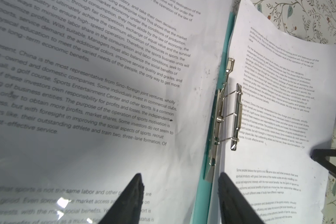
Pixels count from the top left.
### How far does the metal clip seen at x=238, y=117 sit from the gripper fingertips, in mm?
115 mm

